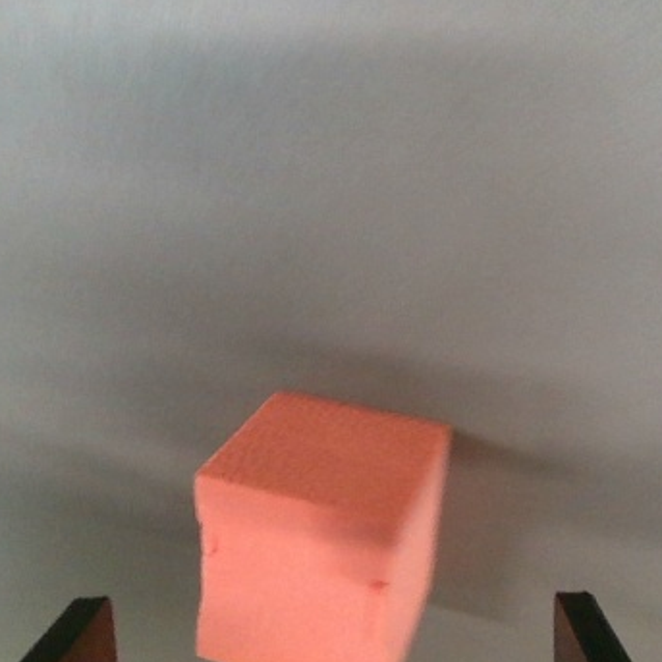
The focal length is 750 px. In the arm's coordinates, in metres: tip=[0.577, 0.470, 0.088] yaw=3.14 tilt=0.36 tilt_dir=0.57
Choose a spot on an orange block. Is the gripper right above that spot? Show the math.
Orange block: at (317, 500)
Where the gripper would land: (373, 540)
Gap right in the picture ≈ -0.016 m
Gap up in the picture ≈ 0.007 m
Picture right, in the arm's axes = (cos(yaw), sin(yaw)) = (cos(3.14), sin(3.14)) = (-1.000, 0.002)
Picture up, in the arm's axes = (-sin(yaw), cos(yaw)) = (-0.002, -1.000)
Move = gap right * picture right + gap up * picture up = -0.016 * (-1.000, 0.002) + 0.007 * (-0.002, -1.000) = (0.016, -0.007) m
Target = tip + move = (0.577, 0.470) + (0.016, -0.007) = (0.593, 0.463) m
Length of the move = sqrt(0.016^2 + (-0.007)^2) = 0.017 m
Lined up (within 0.02 m)? 0.017 < 0.02, so yes
